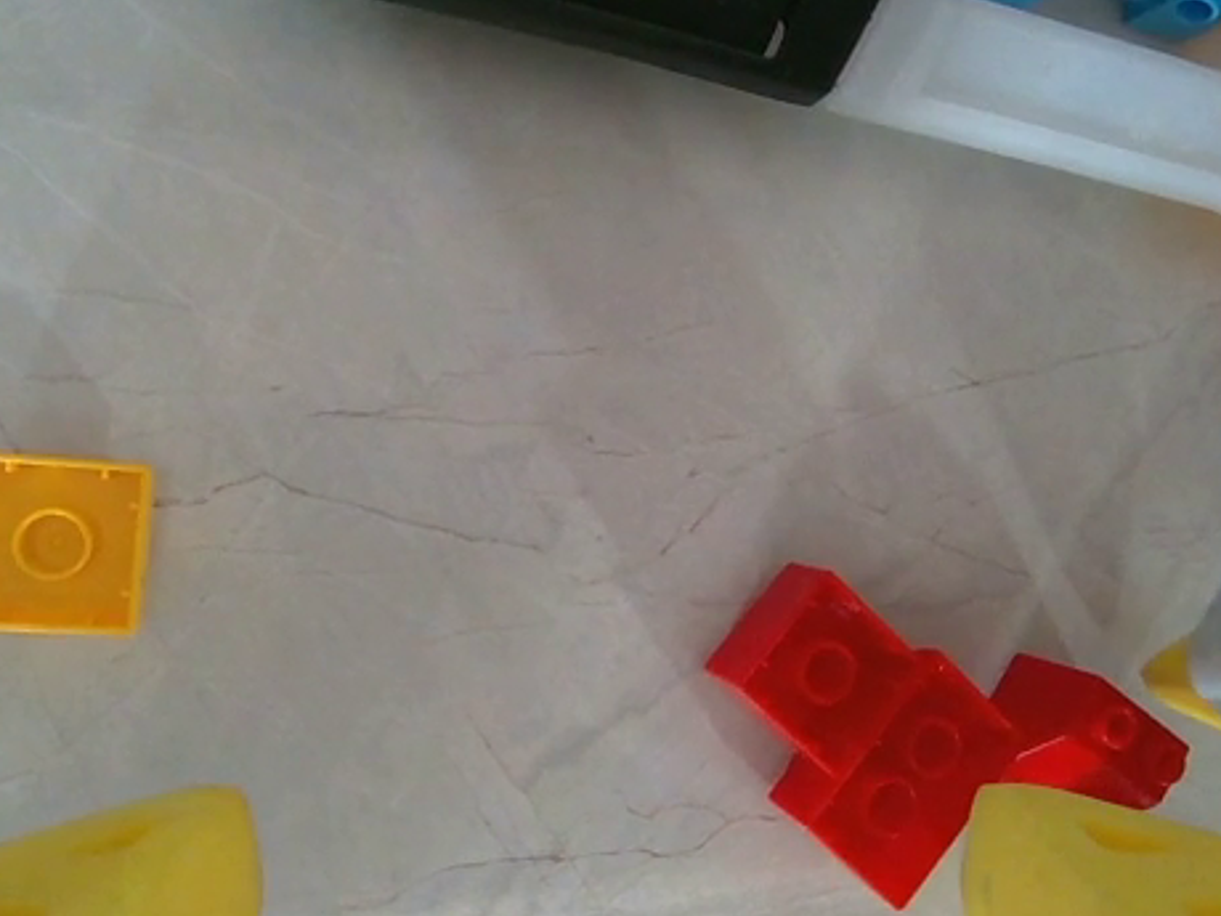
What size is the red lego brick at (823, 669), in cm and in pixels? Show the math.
Real size ≈ 3.7 cm
Endpoints: (753, 606), (886, 725)
Apparent size = √((886 − 753)² + (725 − 606)²) = 178 px
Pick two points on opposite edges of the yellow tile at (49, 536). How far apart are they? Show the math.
Real size ≈ 3.1 cm
Endpoints: (44, 630), (54, 458)
Apparent size = √((54 − 44)² + (630 − 458)²) = 172 px
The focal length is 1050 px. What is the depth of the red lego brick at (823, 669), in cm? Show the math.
Distance = focal length × real size ÷ apparent size = 1050 × 3.7 ÷ 178 = 21.8 cm
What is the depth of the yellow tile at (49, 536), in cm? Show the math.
Distance = focal length × real size ÷ apparent size = 1050 × 3.1 ÷ 172 = 18.9 cm
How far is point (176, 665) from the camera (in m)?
0.205
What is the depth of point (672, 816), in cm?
23.3
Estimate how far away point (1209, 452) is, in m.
0.273
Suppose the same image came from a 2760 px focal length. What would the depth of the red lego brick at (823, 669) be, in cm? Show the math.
Distance = focal length × real size ÷ apparent size = 2760 × 3.7 ÷ 178 = 57.4 cm
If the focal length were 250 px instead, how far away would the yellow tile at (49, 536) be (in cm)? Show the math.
Distance = focal length × real size ÷ apparent size = 250 × 3.1 ÷ 172 = 4.5 cm
